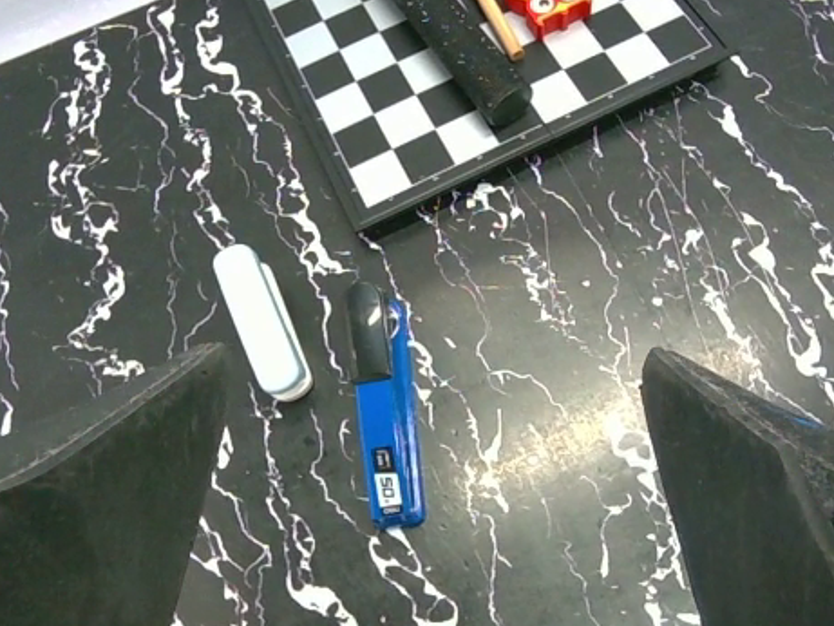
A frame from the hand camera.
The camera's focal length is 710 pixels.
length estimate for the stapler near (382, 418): 5.7 inches
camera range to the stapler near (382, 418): 16.7 inches
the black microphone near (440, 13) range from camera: 20.6 inches
